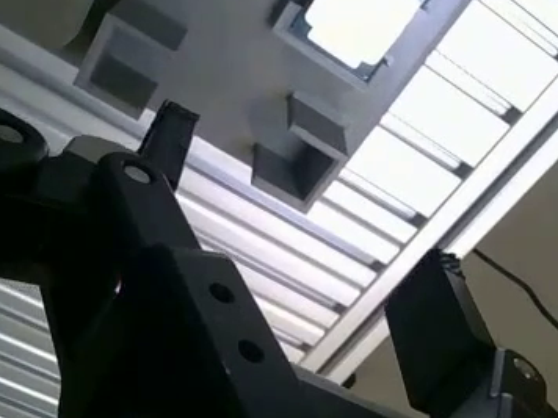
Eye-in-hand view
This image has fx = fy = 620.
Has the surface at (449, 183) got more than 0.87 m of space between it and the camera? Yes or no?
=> no
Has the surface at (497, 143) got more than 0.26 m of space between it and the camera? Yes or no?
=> yes
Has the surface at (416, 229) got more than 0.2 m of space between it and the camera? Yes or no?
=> yes
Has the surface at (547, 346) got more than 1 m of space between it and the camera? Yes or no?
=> yes
